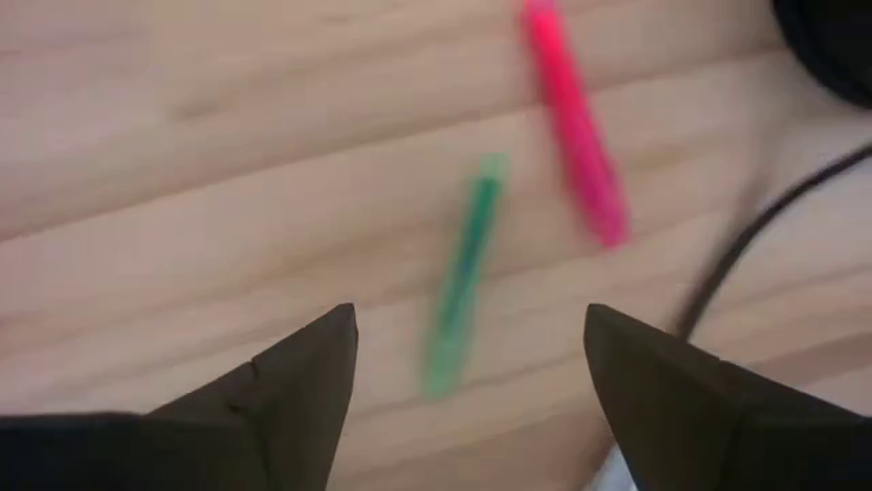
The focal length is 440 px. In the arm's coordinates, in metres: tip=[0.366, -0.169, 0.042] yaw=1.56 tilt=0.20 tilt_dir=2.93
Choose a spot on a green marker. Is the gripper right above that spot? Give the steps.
Green marker: at (463, 278)
Spot straight below the gripper: (455, 278)
Error right in the picture: about 0.003 m
Error up in the picture: about 0.000 m
Picture right, in the arm's axes = (cos(yaw), sin(yaw)) = (cos(1.56), sin(1.56)) = (0.011, 1.000)
Picture up, in the arm's axes = (-sin(yaw), cos(yaw)) = (-1.000, 0.011)
Move = error right * picture right + error up * picture up = 0.003 * (0.011, 1.000) + 0.000 * (-1.000, 0.011) = (0.000, 0.003) m
Goal = tip + move = (0.366, -0.169) + (0.000, 0.003) = (0.366, -0.166) m
Distance to move = sqrt(0.000^2 + 0.003^2) = 0.003 m
Lined up (within 0.02 m)? 0.003 < 0.02, so yes
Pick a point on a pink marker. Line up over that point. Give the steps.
Pink marker: at (575, 124)
Spot straight below the gripper: (455, 278)
Error right in the picture: about 0.040 m
Error up in the picture: about 0.053 m
Picture right, in the arm's axes = (cos(yaw), sin(yaw)) = (cos(1.56), sin(1.56)) = (0.011, 1.000)
Picture up, in the arm's axes = (-sin(yaw), cos(yaw)) = (-1.000, 0.011)
Move = error right * picture right + error up * picture up = 0.040 * (0.011, 1.000) + 0.053 * (-1.000, 0.011) = (-0.053, 0.041) m
Goal = tip + move = (0.366, -0.169) + (-0.053, 0.041) = (0.313, -0.128) m
Distance to move = sqrt((-0.053)^2 + 0.041^2) = 0.067 m
Lined up before moving (within 0.02 m)? 0.067 >= 0.02, so no
